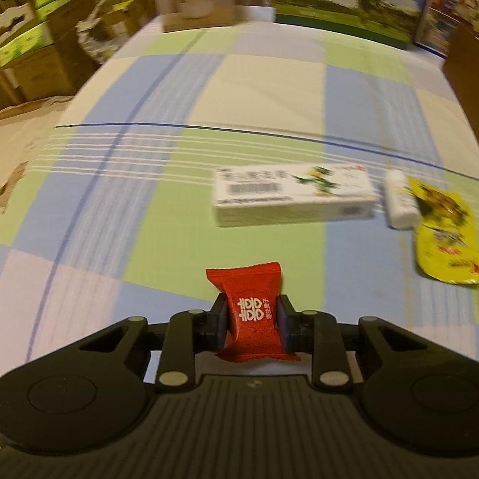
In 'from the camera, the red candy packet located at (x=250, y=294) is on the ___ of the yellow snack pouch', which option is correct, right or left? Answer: left
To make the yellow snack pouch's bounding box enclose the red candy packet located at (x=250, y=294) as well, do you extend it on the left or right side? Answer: left
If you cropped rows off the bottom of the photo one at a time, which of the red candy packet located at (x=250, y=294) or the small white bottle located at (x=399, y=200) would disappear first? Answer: the red candy packet
